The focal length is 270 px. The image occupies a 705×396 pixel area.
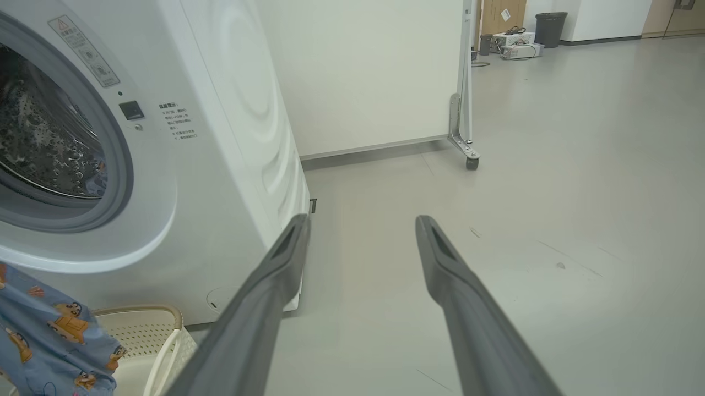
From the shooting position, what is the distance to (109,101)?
33.1 cm

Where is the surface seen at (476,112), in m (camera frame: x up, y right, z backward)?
(0.447, 0.704, -1.451)

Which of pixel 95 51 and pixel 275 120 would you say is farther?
pixel 275 120

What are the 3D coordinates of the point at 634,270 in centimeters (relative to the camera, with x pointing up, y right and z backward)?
(-17.6, 66.5, -58.1)

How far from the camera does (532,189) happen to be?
2.830 ft

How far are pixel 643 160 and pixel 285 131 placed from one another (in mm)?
1257

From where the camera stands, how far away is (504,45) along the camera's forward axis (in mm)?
2581

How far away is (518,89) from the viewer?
5.508 ft

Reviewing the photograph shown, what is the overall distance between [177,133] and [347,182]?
0.722m

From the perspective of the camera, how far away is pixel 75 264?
45.3 cm

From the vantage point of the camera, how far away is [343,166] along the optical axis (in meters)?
1.136

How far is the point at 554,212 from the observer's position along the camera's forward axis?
76.5 cm

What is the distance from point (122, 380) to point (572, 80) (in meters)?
2.563

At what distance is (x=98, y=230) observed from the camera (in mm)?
433

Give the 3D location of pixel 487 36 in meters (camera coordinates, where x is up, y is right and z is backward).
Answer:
(1.641, 1.455, -2.724)

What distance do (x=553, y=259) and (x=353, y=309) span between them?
19.76 inches

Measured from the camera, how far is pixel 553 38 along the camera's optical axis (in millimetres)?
2581

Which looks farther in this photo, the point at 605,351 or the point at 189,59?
the point at 605,351

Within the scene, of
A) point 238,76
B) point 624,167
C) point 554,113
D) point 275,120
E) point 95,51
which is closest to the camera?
point 95,51

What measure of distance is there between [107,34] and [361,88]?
75.5 cm

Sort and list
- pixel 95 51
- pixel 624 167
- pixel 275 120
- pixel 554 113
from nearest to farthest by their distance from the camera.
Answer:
pixel 95 51, pixel 275 120, pixel 624 167, pixel 554 113

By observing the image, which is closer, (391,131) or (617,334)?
(617,334)

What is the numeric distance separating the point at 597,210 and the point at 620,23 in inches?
123.06
